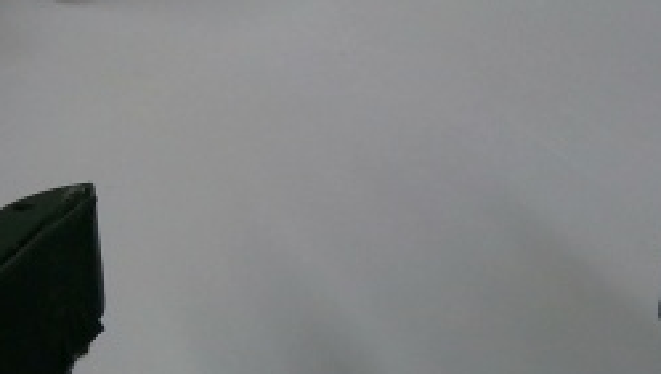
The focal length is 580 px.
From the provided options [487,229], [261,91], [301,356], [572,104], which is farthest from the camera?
[261,91]

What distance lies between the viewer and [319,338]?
19.3cm

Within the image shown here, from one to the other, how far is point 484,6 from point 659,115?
103 mm

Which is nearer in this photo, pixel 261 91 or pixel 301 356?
pixel 301 356

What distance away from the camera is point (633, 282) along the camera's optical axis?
0.631 ft

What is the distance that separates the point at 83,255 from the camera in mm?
81

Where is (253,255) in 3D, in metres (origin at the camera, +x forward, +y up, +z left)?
(0.215, -0.025, 0.028)

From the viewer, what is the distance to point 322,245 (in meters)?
0.215

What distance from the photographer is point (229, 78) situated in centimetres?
27.9

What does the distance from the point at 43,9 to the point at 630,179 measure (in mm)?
324

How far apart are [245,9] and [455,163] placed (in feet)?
0.512

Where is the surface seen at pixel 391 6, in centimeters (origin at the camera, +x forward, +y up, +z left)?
(30.2, 9.6, -3.2)

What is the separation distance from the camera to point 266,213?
0.226 meters

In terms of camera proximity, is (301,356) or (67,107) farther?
(67,107)

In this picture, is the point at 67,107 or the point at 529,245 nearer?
the point at 529,245

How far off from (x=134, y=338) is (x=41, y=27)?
21.4 centimetres

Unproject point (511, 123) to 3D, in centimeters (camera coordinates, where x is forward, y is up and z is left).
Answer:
(24.2, 2.7, -7.6)

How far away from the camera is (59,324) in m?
0.076

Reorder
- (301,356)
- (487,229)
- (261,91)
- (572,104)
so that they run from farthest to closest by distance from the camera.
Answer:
(261,91), (572,104), (487,229), (301,356)

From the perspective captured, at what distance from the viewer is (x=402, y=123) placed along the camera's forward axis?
24.8 centimetres

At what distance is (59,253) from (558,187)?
0.188 m

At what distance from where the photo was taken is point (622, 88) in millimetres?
247

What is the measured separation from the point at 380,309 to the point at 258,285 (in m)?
0.044
